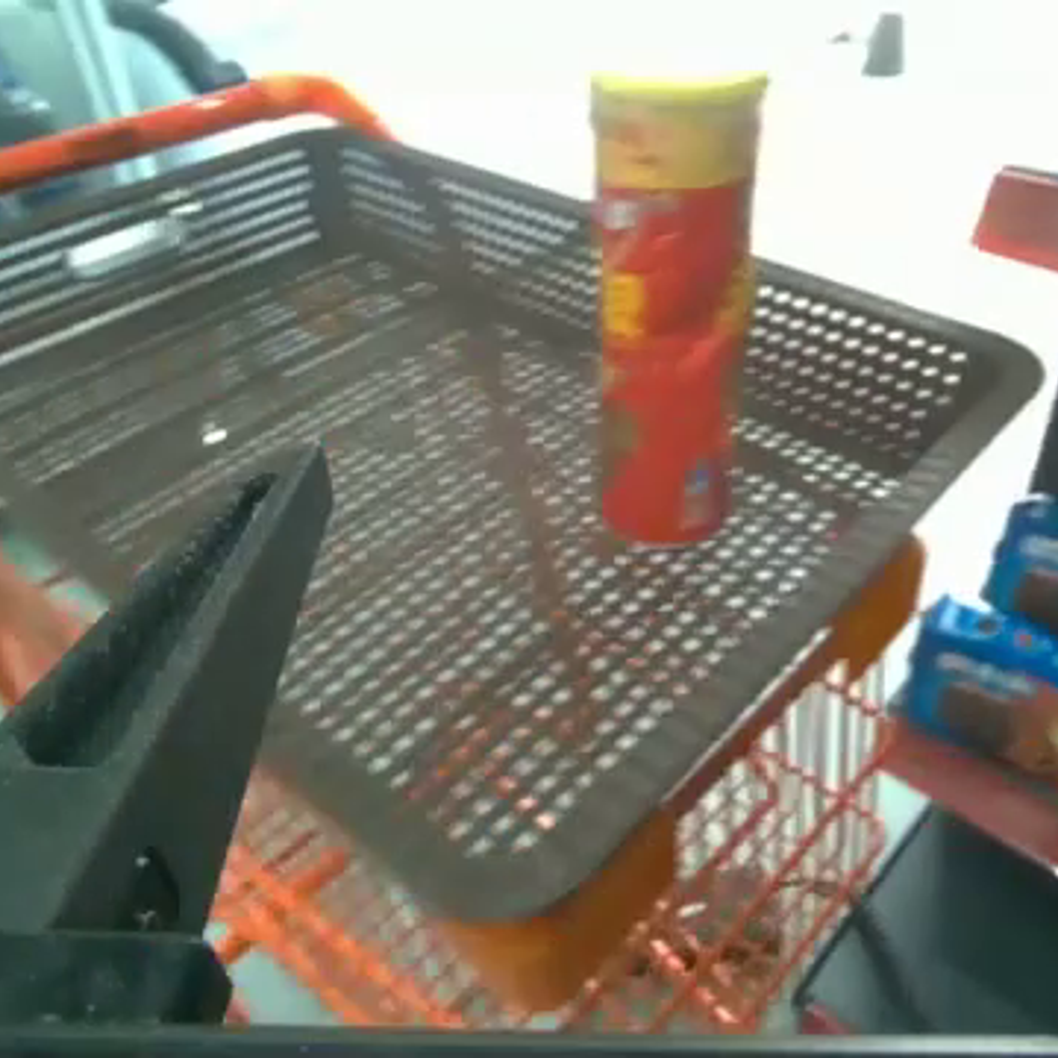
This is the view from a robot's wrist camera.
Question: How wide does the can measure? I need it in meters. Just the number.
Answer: 0.057

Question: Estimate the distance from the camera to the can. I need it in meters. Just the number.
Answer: 0.356

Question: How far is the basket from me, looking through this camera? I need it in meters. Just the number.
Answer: 0.588

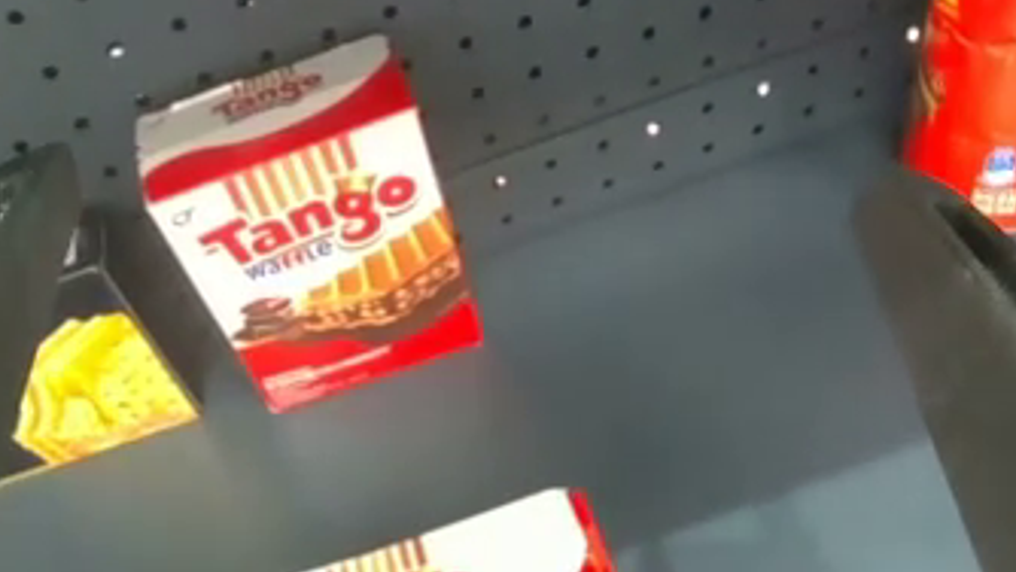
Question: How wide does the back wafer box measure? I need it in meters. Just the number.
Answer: 0.097

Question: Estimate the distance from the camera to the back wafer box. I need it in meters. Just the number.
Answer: 0.367

